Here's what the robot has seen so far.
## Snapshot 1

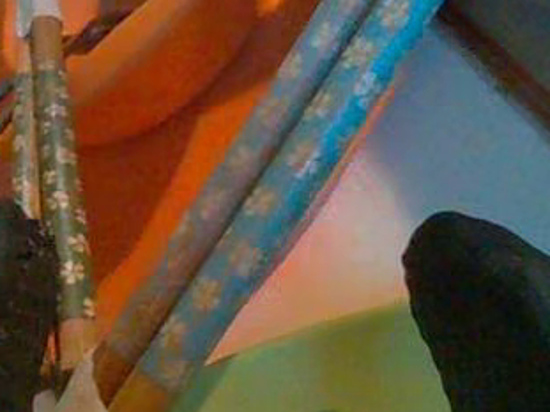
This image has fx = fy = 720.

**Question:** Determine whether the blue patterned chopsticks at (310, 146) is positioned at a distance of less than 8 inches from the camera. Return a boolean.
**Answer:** true

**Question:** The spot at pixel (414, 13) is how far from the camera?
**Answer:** 3.8 inches

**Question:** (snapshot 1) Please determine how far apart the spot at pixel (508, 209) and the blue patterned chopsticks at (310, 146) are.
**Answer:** 2.9 inches

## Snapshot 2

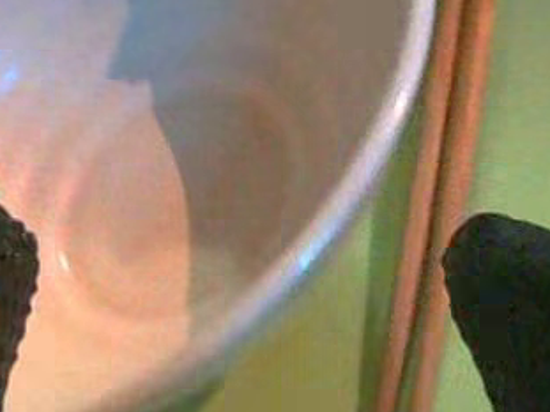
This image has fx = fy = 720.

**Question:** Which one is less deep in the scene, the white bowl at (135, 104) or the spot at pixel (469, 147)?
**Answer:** the spot at pixel (469, 147)

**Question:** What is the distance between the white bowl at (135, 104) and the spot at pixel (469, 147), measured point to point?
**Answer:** 3.7 inches

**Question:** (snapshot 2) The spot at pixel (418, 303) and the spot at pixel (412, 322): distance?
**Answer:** 0.2 inches

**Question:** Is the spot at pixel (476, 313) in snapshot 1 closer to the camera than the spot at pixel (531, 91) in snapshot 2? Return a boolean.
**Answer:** true

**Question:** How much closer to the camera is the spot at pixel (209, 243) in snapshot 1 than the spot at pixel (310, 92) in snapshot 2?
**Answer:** 3.0 inches

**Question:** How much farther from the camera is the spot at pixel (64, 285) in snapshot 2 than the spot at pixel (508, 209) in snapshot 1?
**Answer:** 1.4 inches

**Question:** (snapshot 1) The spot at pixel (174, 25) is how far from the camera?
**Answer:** 5.7 inches

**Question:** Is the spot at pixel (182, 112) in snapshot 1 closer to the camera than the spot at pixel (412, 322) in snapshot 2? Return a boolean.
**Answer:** false

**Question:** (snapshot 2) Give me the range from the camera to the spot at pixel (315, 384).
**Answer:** 6.2 inches

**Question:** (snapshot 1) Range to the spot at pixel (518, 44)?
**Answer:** 6.9 inches

